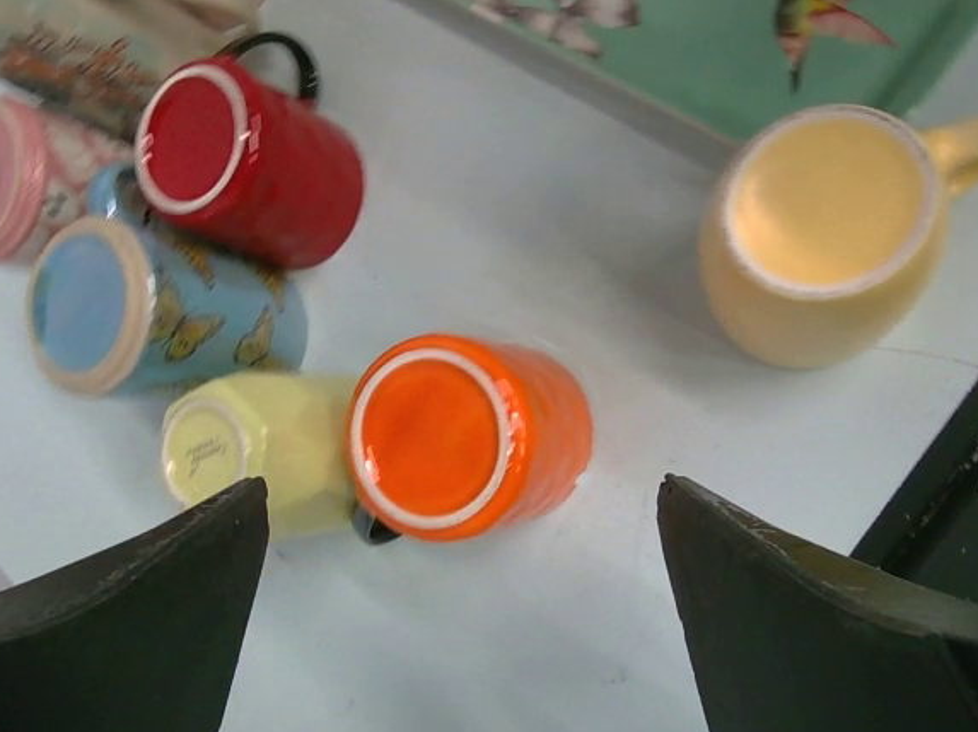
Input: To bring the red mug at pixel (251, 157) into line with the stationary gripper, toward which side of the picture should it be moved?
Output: right
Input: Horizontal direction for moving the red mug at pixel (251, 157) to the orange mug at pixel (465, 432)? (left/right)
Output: right
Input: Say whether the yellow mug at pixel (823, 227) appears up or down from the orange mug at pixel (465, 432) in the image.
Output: up
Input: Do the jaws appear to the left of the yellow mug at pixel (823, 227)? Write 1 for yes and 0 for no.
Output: 1
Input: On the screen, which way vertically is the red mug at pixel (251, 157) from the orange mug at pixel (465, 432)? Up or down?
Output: up
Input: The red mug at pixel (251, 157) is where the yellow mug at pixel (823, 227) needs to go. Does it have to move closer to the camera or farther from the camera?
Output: farther
